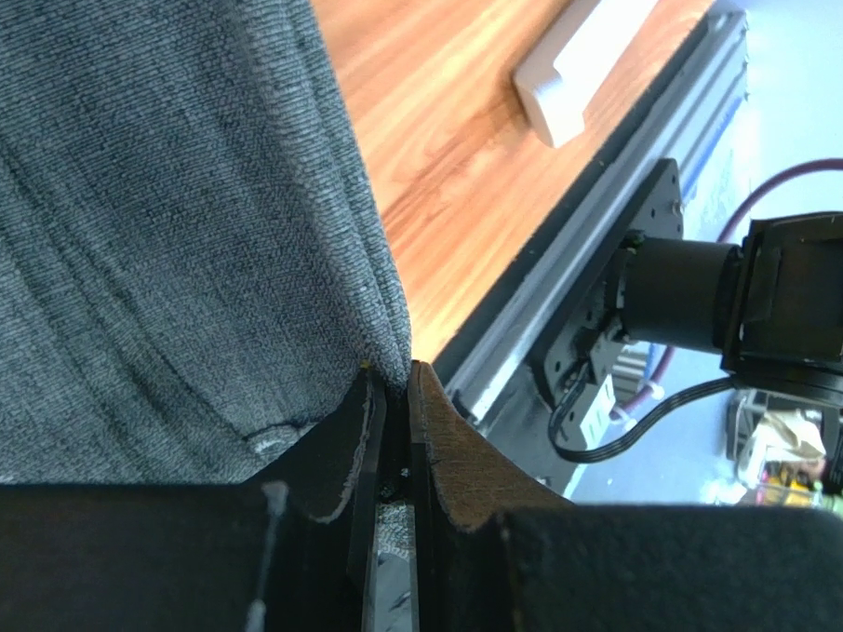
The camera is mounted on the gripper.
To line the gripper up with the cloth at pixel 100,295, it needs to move 3 in left.
